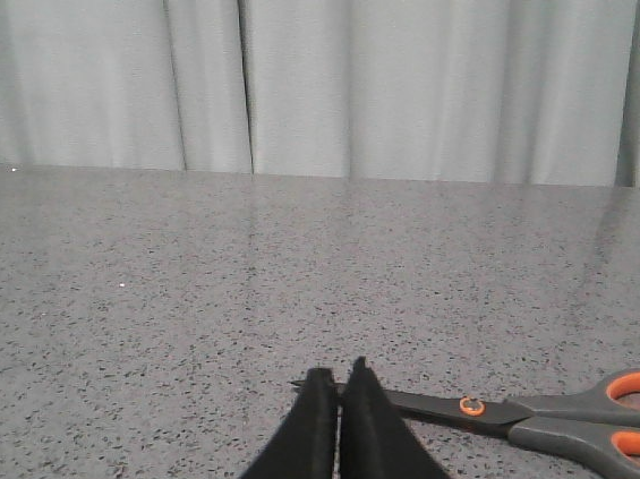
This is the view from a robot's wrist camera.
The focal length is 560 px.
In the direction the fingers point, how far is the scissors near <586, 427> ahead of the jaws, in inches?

3.7 in or so.

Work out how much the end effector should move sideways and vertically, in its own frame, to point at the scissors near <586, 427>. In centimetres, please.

Go 10.3 cm to the right and 7.9 cm down.

